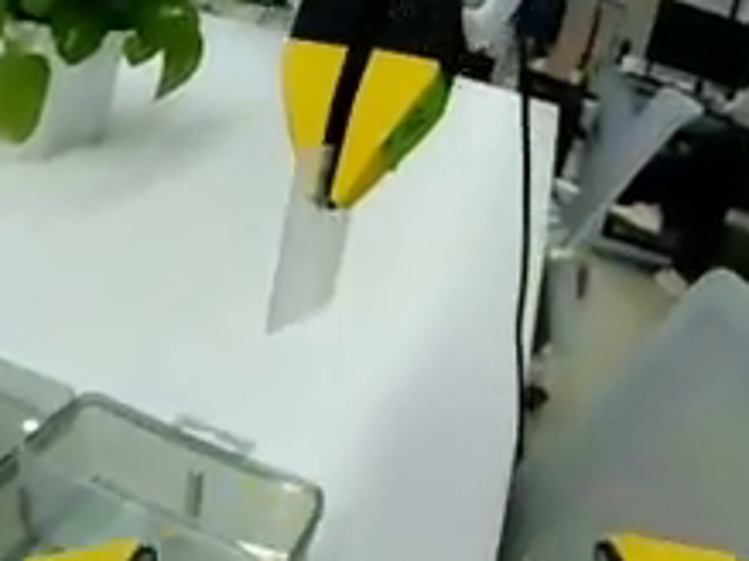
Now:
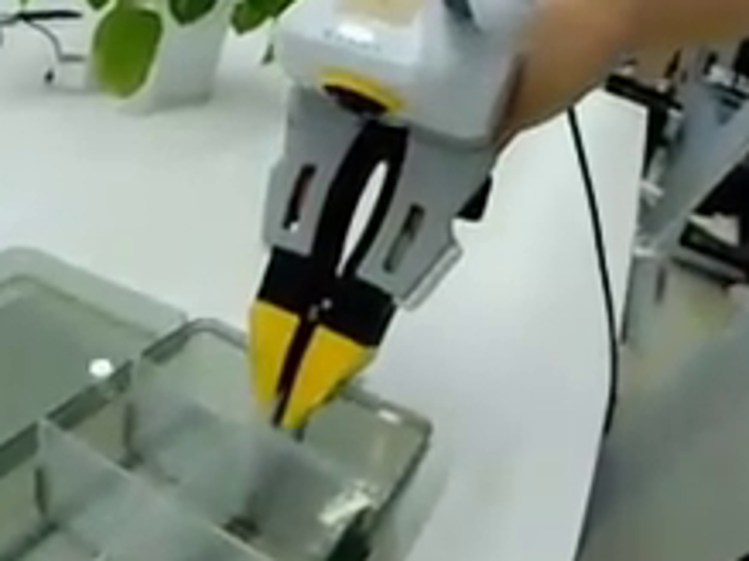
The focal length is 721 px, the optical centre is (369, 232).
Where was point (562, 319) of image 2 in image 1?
[464, 353]
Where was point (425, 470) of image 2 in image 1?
[320, 540]
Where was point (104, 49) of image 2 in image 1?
out of view
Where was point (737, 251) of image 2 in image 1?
[660, 239]
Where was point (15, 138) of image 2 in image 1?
out of view
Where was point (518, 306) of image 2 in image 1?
[423, 337]
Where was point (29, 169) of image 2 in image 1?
out of view
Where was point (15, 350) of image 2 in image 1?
out of view
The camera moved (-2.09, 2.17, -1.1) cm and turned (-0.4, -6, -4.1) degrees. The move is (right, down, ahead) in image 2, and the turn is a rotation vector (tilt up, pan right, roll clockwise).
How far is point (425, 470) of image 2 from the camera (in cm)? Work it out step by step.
In image 1: (320, 540)
Lens distortion: too large to triangulate
Estimated depth ≈ 32.3 cm
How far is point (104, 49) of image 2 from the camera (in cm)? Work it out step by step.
In image 1: out of view, so can't triangulate
Estimated depth ≈ 63.6 cm
